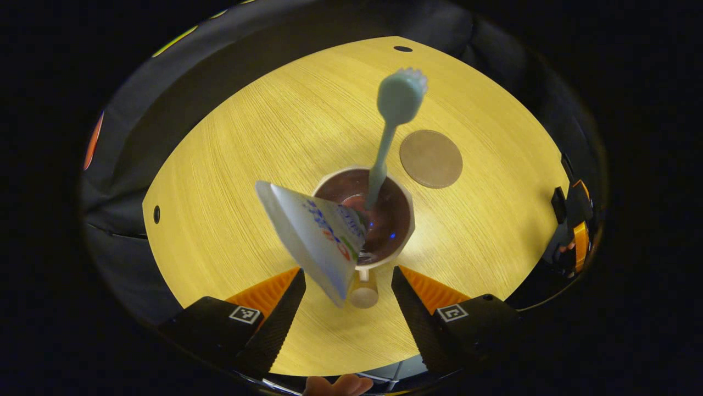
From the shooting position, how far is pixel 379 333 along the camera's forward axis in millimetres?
226

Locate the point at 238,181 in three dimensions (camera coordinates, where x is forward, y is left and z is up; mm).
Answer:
(283, 210, 44)

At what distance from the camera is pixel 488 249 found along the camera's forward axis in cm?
23.4

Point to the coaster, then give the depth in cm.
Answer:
(431, 158), 26.1 cm

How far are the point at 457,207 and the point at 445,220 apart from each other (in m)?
0.036

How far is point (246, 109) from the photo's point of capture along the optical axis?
315mm

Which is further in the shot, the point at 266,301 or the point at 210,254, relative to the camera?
the point at 210,254

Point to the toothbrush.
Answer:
(387, 132)

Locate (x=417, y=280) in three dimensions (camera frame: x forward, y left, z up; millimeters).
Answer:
(112, -51, -67)

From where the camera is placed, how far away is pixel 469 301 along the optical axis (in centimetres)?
6.7

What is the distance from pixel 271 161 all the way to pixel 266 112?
0.148m

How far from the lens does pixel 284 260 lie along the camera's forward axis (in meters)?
0.255

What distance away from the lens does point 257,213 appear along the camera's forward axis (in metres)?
0.270

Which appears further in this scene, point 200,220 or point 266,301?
point 200,220

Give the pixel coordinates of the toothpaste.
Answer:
(316, 236)

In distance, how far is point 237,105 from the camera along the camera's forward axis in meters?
0.321

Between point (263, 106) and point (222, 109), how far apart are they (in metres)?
0.164

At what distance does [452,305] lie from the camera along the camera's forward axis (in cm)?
6.9

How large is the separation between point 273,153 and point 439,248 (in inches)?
13.24

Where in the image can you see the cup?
(403, 220)

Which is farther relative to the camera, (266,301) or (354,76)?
(354,76)

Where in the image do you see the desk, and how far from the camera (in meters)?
(236, 165), 0.290 meters
